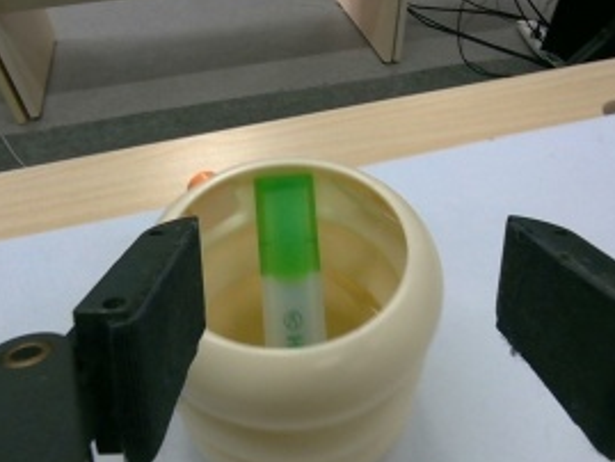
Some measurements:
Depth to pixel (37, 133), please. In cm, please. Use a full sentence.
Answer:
In this image, the depth of pixel (37, 133) is roughly 148.2cm.
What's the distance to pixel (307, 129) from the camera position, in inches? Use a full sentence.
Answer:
Pixel (307, 129) appears at a camera distance of 16.0in.
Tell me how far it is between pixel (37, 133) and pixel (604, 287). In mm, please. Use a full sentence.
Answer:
Going straight from pixel (37, 133) to pixel (604, 287) covers 1676mm.
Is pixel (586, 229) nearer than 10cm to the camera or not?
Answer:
no
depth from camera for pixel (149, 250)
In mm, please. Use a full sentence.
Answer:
The depth of pixel (149, 250) is 86mm.
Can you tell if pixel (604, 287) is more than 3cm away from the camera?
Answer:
yes
